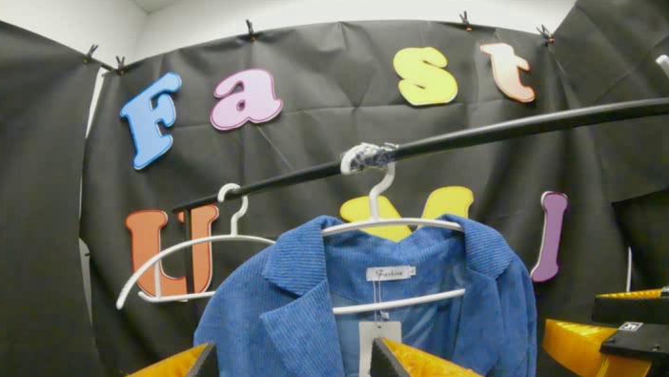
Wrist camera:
Measure the straight-line distance from pixel (x=306, y=85) to pixel (x=50, y=186). Measure in cm. 83.5
what depth is pixel (x=306, y=85) at
Measure in cm. 83.6
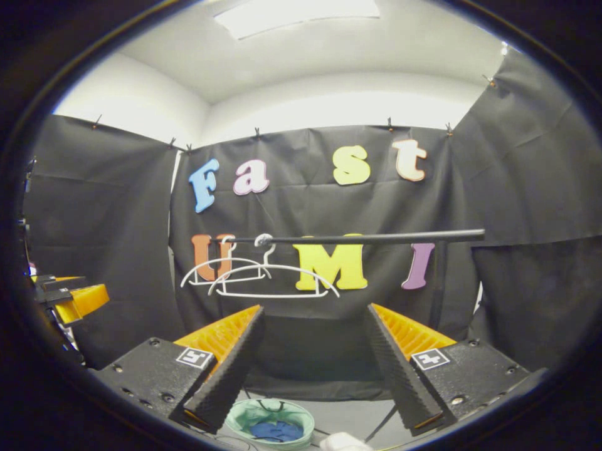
Measure the straight-line distance from pixel (x=290, y=165) to pixel (x=152, y=288). Measure in cm. 114.9
what depth is pixel (x=152, y=288) at
Measure in cm. 89.4
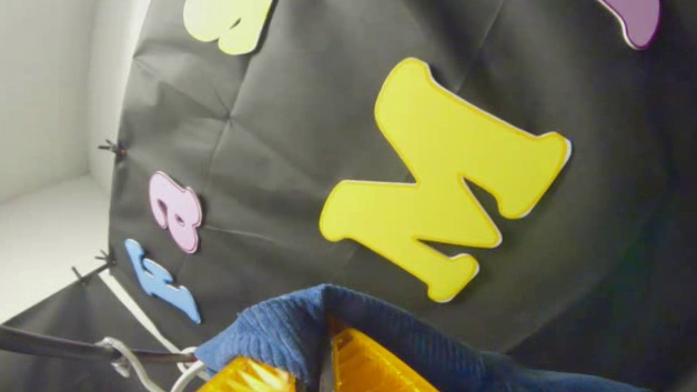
Measure the straight-line distance from pixel (x=30, y=142) to pixel (x=260, y=101). Measure in cm. 188.8
what depth is pixel (x=260, y=101) at
Measure in cm. 64.2
